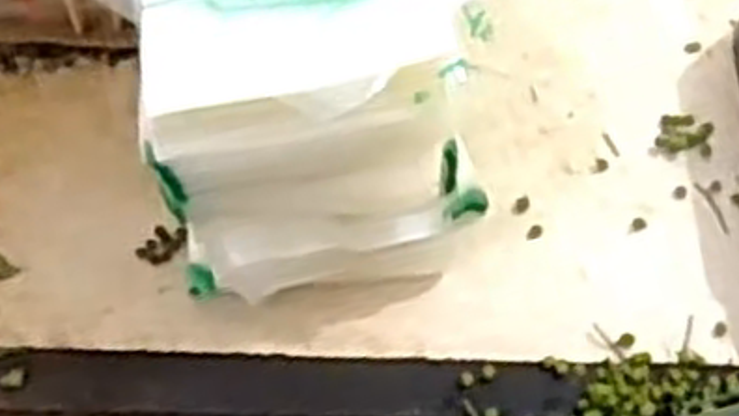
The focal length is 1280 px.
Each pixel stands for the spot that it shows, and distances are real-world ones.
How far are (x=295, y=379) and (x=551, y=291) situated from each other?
0.11 metres

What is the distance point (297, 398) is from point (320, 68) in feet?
0.48

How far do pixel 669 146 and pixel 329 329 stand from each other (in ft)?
0.58

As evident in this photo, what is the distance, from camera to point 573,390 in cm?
50.8

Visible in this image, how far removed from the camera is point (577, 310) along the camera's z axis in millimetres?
530

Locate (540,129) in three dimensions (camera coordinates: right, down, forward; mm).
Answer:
(79, -36, 590)

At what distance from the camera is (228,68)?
45.2 cm

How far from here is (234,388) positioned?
1.723 ft

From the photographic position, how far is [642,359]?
0.51 metres

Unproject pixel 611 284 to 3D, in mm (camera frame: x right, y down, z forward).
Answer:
(103, 33, 538)

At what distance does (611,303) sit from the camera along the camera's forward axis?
531 millimetres

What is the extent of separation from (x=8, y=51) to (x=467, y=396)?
0.920 feet

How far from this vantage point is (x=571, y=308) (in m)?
0.53

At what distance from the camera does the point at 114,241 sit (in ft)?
1.85

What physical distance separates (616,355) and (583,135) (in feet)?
0.39

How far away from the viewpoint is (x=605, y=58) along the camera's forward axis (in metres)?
0.62

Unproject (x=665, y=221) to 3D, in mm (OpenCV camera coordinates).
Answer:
(131, 6, 557)
